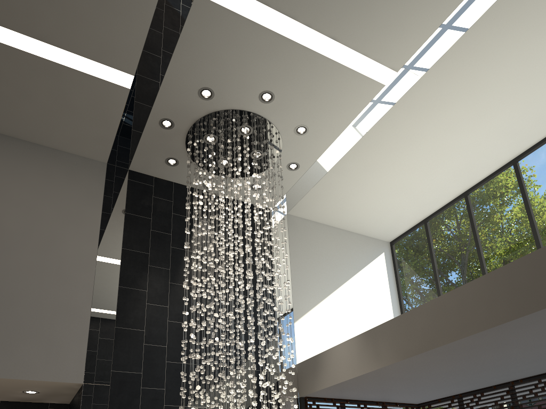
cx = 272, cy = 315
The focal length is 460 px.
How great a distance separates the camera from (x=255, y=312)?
6.80 meters

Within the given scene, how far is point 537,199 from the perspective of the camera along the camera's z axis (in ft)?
20.8

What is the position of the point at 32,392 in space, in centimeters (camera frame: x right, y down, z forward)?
(-296, 95, 565)

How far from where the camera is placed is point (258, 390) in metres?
6.39

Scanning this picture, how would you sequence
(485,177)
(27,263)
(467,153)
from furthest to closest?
(485,177)
(467,153)
(27,263)

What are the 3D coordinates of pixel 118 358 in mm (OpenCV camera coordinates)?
(-1887, 535, 5601)

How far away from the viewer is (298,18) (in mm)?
4599

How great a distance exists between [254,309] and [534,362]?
367cm

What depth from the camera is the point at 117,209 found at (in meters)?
6.28

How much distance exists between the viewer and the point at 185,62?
500 cm

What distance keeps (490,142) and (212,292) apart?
450 centimetres

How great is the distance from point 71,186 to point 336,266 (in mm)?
4275

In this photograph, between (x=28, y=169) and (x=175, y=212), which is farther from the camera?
(x=175, y=212)

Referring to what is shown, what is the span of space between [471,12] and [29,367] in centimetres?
595

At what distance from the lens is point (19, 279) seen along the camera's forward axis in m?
5.36

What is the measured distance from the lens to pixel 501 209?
6.82 metres

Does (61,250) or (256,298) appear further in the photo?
(256,298)

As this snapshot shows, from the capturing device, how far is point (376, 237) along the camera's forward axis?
8.66 m

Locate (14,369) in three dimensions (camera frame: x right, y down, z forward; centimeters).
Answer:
(-282, 60, 502)

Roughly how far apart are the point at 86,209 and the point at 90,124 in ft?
3.46

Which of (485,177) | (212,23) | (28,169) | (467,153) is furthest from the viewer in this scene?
(485,177)

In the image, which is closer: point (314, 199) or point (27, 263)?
point (27, 263)

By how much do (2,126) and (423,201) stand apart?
6180mm
